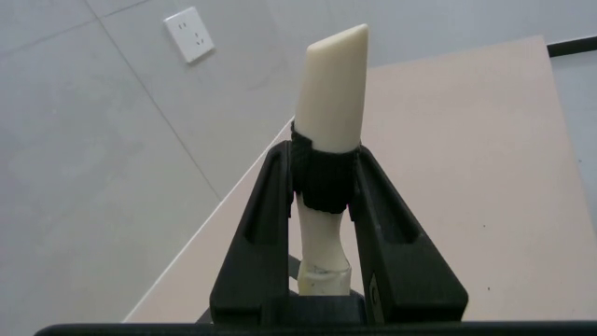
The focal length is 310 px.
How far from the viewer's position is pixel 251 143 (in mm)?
776

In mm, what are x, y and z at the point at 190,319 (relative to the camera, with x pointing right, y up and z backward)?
(-166, -223, -457)

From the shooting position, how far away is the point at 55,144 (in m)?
0.42

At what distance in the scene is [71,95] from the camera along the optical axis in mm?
445

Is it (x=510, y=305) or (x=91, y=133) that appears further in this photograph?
(x=91, y=133)

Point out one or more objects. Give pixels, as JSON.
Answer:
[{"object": "white utensil", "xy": [332, 93]}]

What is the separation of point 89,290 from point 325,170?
0.51m

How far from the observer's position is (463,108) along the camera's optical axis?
64.2 cm

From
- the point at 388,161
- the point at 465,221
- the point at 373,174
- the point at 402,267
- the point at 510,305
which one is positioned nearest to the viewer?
the point at 402,267

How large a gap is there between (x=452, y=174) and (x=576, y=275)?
21.4cm

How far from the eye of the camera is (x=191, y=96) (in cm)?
62.9

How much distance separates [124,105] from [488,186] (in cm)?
59.3

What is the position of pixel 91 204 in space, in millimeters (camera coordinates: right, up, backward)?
(-318, -49, -459)

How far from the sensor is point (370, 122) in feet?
2.39

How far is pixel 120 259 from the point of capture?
1.608 feet

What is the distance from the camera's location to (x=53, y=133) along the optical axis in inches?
16.67

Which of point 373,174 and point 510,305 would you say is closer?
point 373,174

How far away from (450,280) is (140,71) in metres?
0.60
